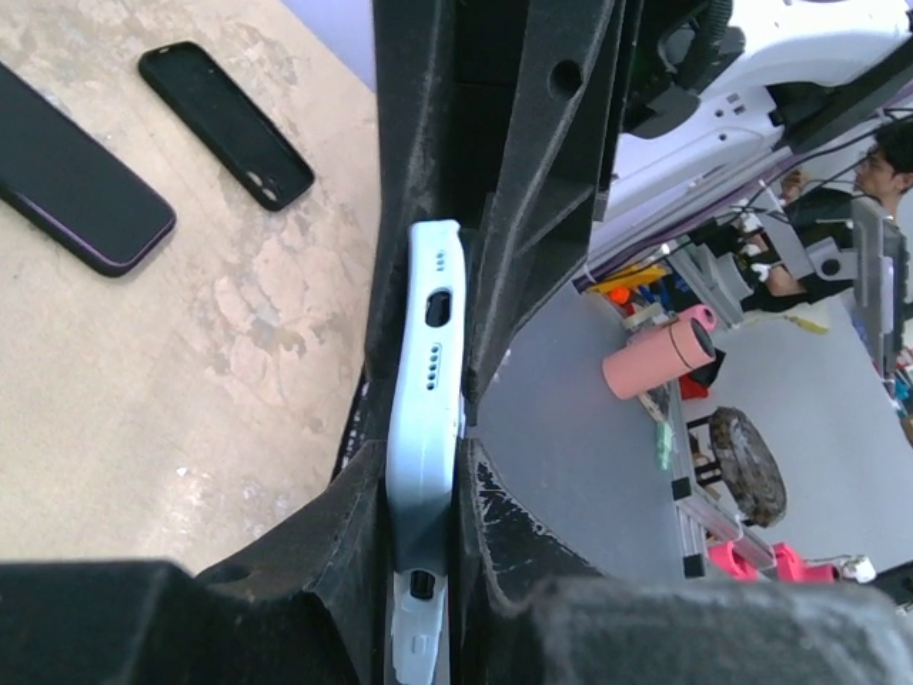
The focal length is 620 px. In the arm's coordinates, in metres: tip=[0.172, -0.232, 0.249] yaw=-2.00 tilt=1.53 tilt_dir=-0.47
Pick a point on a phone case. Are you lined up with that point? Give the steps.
Phone case: at (111, 267)
Going straight down, the gripper lands at: (74, 636)
Offset right in the image ≈ -0.057 m, after correcting for the viewing angle (in raw pixels, the point is right of the landing spot)
Offset up in the image ≈ 0.195 m
Image right, in the arm's axes = (cos(yaw), sin(yaw)) = (cos(-2.00), sin(-2.00)) = (-0.416, -0.909)
Image up, in the arm's axes = (-sin(yaw), cos(yaw)) = (0.909, -0.416)
Move = offset right * image right + offset up * image up = -0.057 * (-0.416, -0.909) + 0.195 * (0.909, -0.416) = (0.201, -0.029) m
Target = tip + move = (0.172, -0.232) + (0.201, -0.029) = (0.373, -0.261) m
Distance to move = sqrt(0.201^2 + (-0.029)^2) = 0.203 m
Lined up (within 0.02 m)? 0.203 >= 0.02, so no
